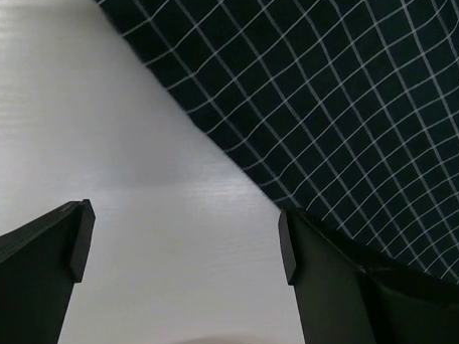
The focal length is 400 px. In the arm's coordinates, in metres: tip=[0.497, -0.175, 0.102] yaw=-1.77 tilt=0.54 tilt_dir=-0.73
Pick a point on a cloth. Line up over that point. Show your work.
Cloth: pixel (343, 54)
Where the gripper would land: (148, 141)
Gap right in the image: about 0.112 m
Gap up in the image: about 0.044 m
Image right, in the arm's axes = (cos(yaw), sin(yaw)) = (cos(-1.77), sin(-1.77)) = (-0.198, -0.980)
Image up, in the arm's axes = (-sin(yaw), cos(yaw)) = (0.980, -0.198)
Move = gap right * image right + gap up * image up = 0.112 * (-0.198, -0.980) + 0.044 * (0.980, -0.198) = (0.021, -0.118) m
New position = tip + move = (0.497, -0.175) + (0.021, -0.118) = (0.518, -0.293) m
Length of the move = sqrt(0.021^2 + (-0.118)^2) = 0.120 m
Lined up before moving (within 0.02 m)? 0.120 >= 0.02, so no
